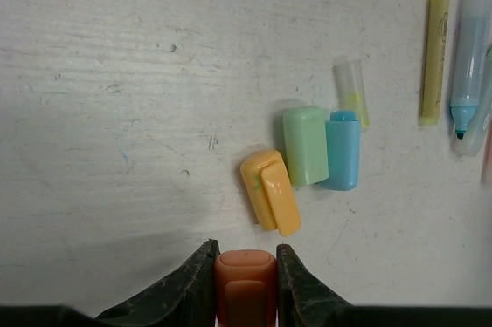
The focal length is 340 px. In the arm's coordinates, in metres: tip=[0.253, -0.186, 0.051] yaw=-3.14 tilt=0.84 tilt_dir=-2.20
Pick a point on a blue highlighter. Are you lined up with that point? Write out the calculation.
Blue highlighter: at (343, 126)
Where the gripper would land, going straight down: (211, 229)
Error right in the picture ≈ 0.070 m
Error up in the picture ≈ 0.053 m
Picture right, in the arm's axes = (cos(yaw), sin(yaw)) = (cos(-3.14), sin(-3.14)) = (-1.000, -0.002)
Picture up, in the arm's axes = (-sin(yaw), cos(yaw)) = (0.002, -1.000)
Move = error right * picture right + error up * picture up = 0.070 * (-1.000, -0.002) + 0.053 * (0.002, -1.000) = (-0.070, -0.053) m
Goal = tip + move = (0.253, -0.186) + (-0.070, -0.053) = (0.183, -0.239) m
Length of the move = sqrt((-0.070)^2 + (-0.053)^2) = 0.088 m
Lined up (within 0.02 m)? 0.088 >= 0.02, so no
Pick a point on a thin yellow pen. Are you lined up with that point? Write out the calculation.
Thin yellow pen: at (433, 32)
Where the gripper would land, going straight down: (211, 229)
Error right in the picture ≈ 0.157 m
Error up in the picture ≈ 0.115 m
Picture right, in the arm's axes = (cos(yaw), sin(yaw)) = (cos(-3.14), sin(-3.14)) = (-1.000, -0.002)
Picture up, in the arm's axes = (-sin(yaw), cos(yaw)) = (0.002, -1.000)
Move = error right * picture right + error up * picture up = 0.157 * (-1.000, -0.002) + 0.115 * (0.002, -1.000) = (-0.157, -0.115) m
Goal = tip + move = (0.253, -0.186) + (-0.157, -0.115) = (0.096, -0.301) m
Length of the move = sqrt((-0.157)^2 + (-0.115)^2) = 0.195 m
Lined up (within 0.02 m)? 0.195 >= 0.02, so no
